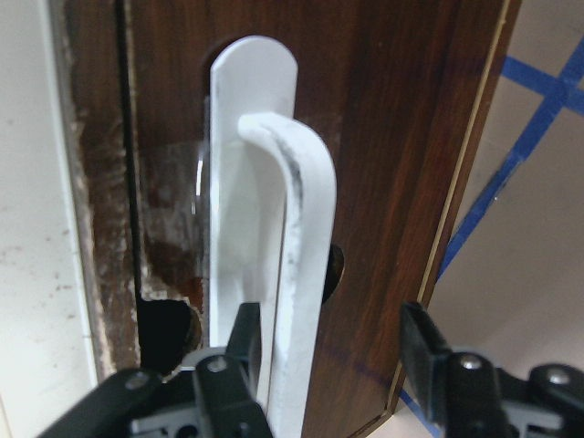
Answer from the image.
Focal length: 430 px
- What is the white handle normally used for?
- Pulling a door open or shut
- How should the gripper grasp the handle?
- Close the fingers around its bar
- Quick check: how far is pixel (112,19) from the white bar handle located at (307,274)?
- approximately 8.0cm
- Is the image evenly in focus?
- No, the handle is fairly clear, but the gripper fingers in the foreground are blurry.
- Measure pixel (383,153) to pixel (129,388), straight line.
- approximately 13.5cm
